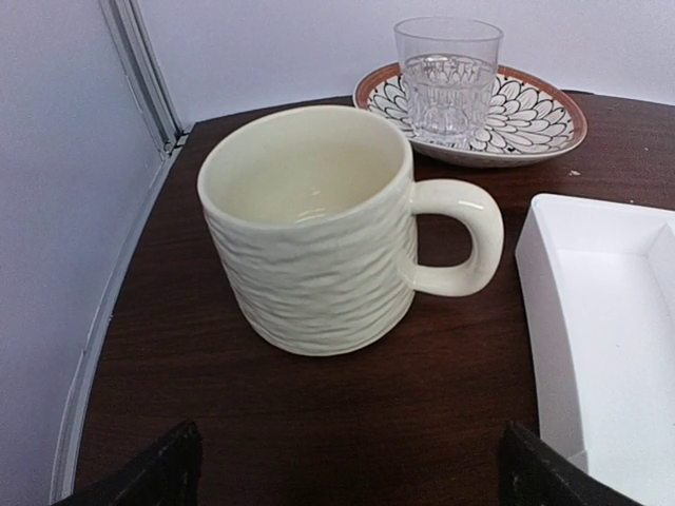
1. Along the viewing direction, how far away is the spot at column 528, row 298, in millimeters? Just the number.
170
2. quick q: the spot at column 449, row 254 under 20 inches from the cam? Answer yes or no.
yes
